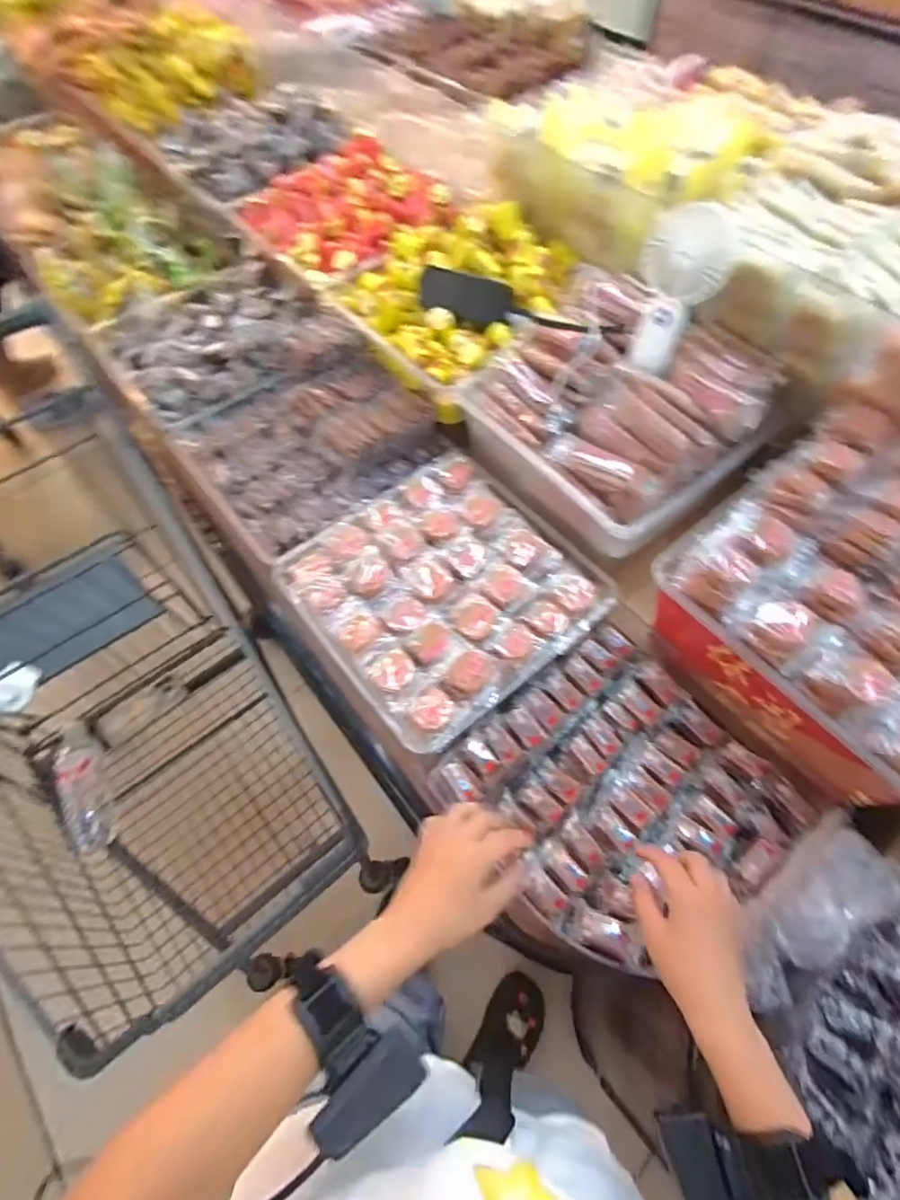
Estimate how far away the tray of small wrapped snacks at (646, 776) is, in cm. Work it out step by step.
Endpoints: (560, 656), (751, 895)
Actual size ≈ 30.9 cm
Size in the image = √((751 - 560)² + (895 - 656)²) = 306 px
Focal length ≈ 560 px
Depth = focal length × actual size / size in the image = 560 × 30.9 / 306 = 56.5 cm
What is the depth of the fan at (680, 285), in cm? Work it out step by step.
Endpoints: (719, 205), (628, 364)
Actual size ≈ 20.2 cm
Size in the image = √((719 - 628)² + (364 - 205)²) = 183 px
Depth = focal length × actual size / size in the image = 560 × 20.2 / 183 = 61.8 cm
